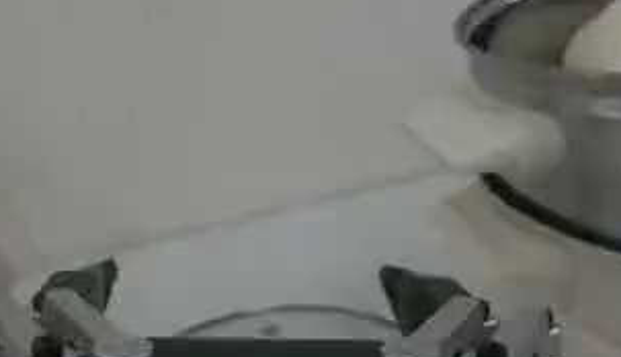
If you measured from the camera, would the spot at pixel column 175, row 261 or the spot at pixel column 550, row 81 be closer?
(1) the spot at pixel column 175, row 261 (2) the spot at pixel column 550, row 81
2
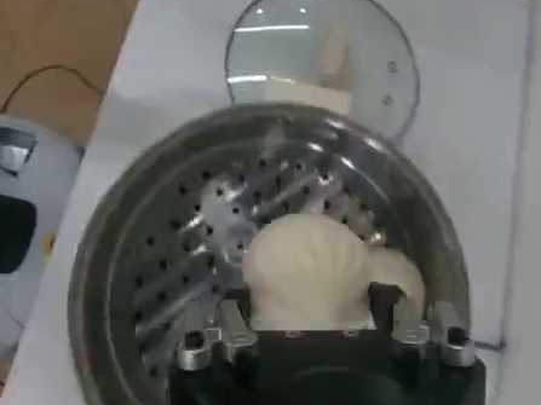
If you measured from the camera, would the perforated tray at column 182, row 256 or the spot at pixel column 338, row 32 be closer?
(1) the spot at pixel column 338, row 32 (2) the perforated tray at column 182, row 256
2
